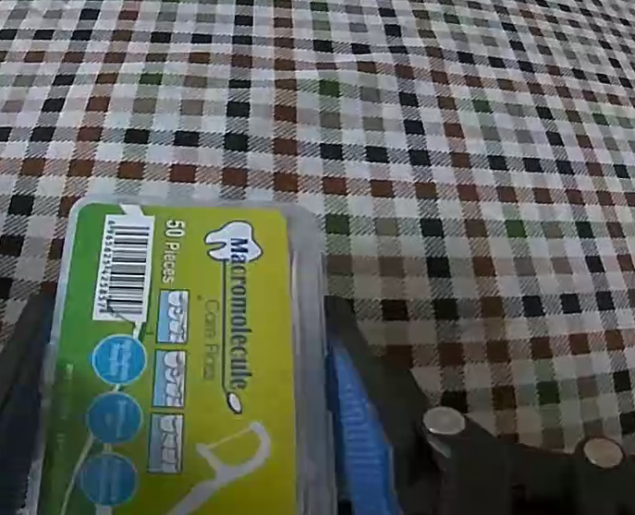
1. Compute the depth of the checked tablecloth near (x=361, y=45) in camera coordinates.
That's 18.6 centimetres.
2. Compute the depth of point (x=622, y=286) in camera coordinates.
That's 15.6 centimetres.
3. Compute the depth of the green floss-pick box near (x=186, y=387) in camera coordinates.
That's 9.4 centimetres.
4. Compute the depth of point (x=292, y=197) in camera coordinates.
That's 14.9 centimetres.
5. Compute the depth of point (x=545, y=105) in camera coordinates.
That's 18.9 centimetres.
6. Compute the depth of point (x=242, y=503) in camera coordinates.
That's 8.7 centimetres.
